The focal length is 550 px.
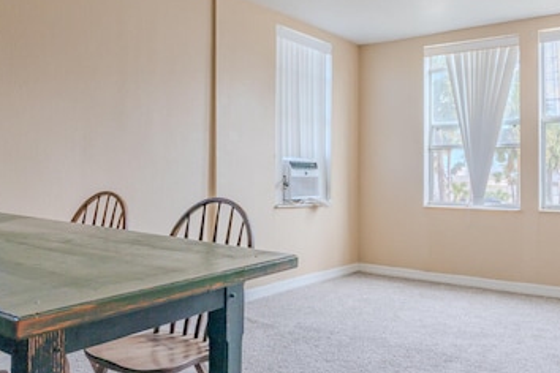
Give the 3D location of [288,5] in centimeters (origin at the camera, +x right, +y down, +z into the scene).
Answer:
(7, -152, 445)

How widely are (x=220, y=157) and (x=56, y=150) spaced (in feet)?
4.36

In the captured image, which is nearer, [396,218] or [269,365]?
[269,365]

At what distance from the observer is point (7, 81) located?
2868 millimetres

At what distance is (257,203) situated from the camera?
4.49 m

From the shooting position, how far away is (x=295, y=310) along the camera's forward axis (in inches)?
165

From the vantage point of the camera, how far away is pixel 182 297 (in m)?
1.26

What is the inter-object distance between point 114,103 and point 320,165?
233cm

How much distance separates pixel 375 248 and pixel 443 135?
4.50 ft

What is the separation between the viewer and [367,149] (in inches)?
226

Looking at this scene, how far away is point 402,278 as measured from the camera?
17.8 feet

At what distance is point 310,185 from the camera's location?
16.6 feet

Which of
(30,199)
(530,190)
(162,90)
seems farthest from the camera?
(530,190)

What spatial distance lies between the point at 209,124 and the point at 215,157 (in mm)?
255

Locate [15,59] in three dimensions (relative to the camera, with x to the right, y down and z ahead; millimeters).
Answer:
(-1411, -683, 2894)

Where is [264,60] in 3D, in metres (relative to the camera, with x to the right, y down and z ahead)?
(-0.13, -1.06, 4.53)

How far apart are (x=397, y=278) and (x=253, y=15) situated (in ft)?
9.46

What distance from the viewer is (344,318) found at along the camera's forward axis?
3.98 m

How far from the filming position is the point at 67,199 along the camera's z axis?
10.4 ft

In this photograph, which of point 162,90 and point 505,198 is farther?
point 505,198

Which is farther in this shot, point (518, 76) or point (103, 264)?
point (518, 76)

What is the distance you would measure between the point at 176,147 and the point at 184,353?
2.15 meters

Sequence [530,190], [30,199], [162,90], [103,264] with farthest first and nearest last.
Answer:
[530,190], [162,90], [30,199], [103,264]
